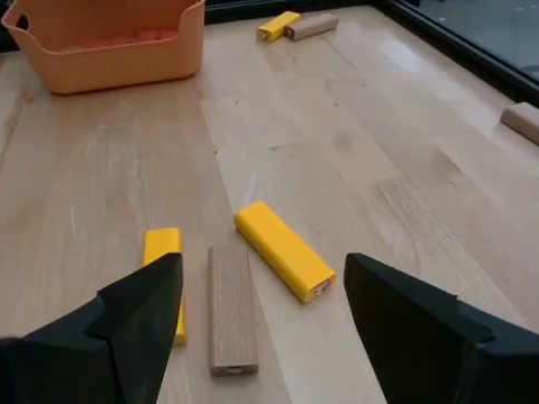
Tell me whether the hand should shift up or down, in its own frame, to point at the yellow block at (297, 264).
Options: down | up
down
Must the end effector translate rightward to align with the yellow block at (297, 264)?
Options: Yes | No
Yes
